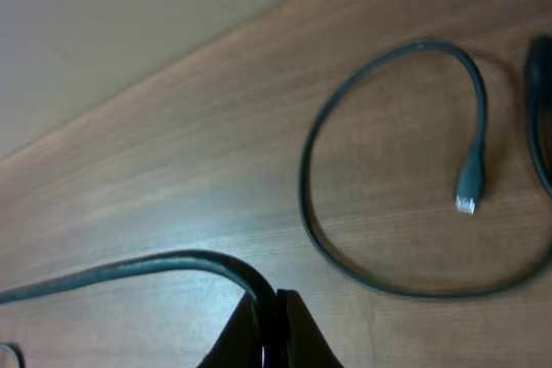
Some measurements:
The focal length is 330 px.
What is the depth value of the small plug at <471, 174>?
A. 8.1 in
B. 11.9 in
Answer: A
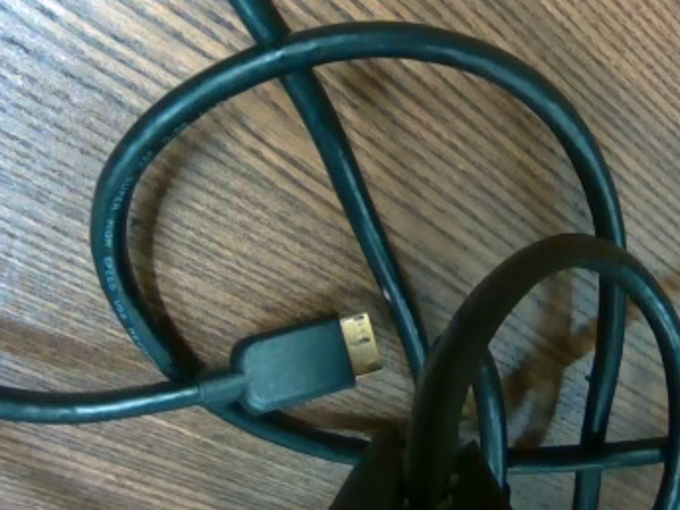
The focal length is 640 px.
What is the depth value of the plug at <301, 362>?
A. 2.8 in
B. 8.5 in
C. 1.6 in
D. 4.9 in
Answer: D
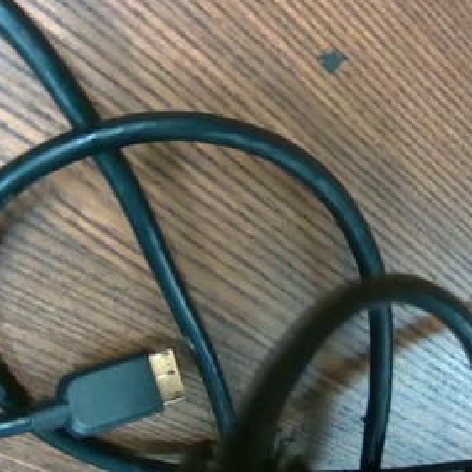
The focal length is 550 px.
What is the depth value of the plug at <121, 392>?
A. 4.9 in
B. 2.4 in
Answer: A
